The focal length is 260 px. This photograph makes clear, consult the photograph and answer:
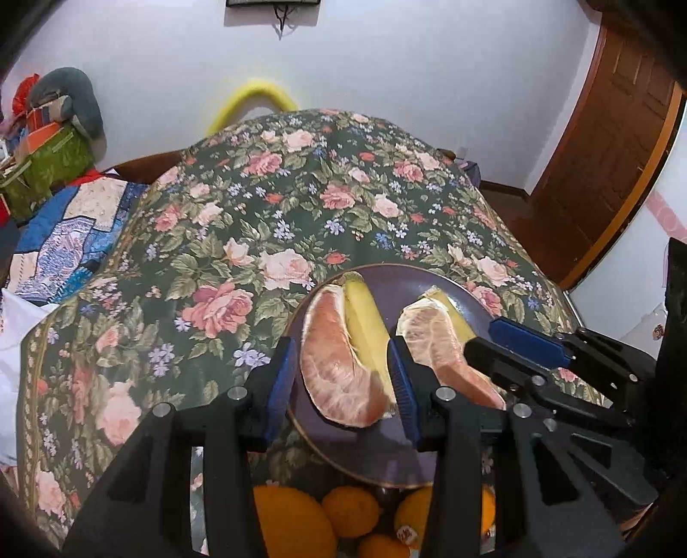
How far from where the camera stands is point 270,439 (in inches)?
2.61

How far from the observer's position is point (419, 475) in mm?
131

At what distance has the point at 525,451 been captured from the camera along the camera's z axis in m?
0.05

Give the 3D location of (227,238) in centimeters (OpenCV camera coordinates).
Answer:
(-12.4, -4.1, 26.0)

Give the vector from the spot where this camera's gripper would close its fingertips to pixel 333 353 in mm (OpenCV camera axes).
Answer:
(-6, 15, 34)

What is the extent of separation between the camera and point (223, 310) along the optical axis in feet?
0.68

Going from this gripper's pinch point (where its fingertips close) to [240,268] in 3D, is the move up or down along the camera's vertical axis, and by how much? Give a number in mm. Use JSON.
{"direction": "up", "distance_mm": 44}

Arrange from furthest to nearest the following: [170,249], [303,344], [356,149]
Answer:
[356,149] > [170,249] > [303,344]

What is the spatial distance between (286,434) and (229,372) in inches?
2.35

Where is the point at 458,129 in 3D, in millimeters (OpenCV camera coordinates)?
(716, -923, 1353)

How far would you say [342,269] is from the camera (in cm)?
26.7

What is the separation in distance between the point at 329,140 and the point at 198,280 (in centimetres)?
32.3

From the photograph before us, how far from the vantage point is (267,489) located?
10.1 cm

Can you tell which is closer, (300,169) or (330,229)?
(330,229)

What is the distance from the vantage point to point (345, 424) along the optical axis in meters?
0.14

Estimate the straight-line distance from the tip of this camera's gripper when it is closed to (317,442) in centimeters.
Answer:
7.2

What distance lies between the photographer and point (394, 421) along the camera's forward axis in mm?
167

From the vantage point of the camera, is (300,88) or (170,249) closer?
(170,249)

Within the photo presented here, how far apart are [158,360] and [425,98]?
5.155 ft

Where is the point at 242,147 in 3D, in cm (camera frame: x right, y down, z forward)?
(-17.9, -22.9, 40.1)

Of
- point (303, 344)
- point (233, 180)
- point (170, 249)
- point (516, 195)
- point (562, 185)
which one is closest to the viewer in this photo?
point (303, 344)

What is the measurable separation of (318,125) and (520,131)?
1808 mm

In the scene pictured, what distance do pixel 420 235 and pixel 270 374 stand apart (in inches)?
11.17

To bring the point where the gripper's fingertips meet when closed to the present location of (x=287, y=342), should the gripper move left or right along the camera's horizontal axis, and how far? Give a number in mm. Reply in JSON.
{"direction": "left", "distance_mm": 25}

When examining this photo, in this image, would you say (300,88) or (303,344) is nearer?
(303,344)

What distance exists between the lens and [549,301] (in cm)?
28.6

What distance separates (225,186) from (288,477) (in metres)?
0.37
